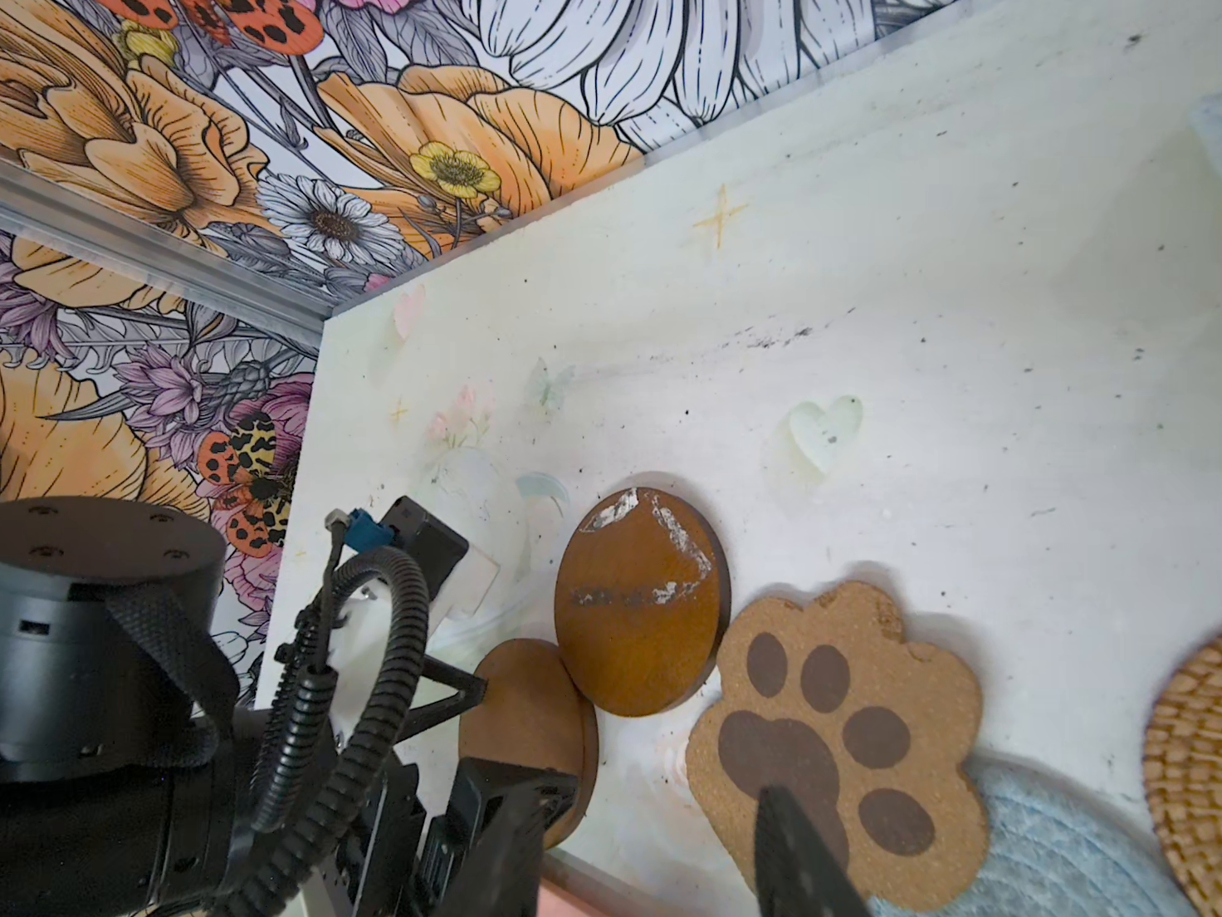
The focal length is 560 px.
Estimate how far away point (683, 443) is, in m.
0.297
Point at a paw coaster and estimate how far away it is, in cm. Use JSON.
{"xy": [848, 712], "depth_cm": 21.5}
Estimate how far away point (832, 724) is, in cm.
21.9
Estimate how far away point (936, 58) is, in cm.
25.1
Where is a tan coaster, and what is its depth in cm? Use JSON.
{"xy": [642, 574], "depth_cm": 28.5}
